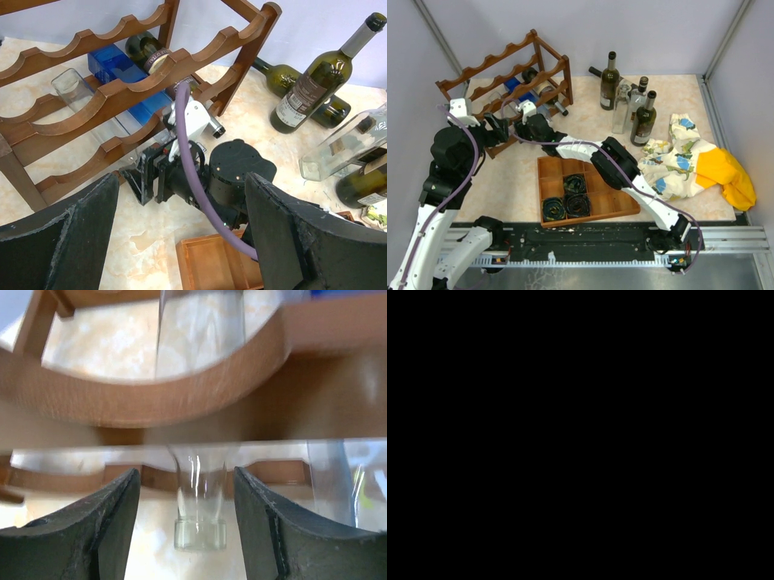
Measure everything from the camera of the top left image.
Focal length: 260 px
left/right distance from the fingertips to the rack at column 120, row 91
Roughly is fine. Probably 6 centimetres to the left.
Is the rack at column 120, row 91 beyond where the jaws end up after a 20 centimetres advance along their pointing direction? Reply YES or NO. NO
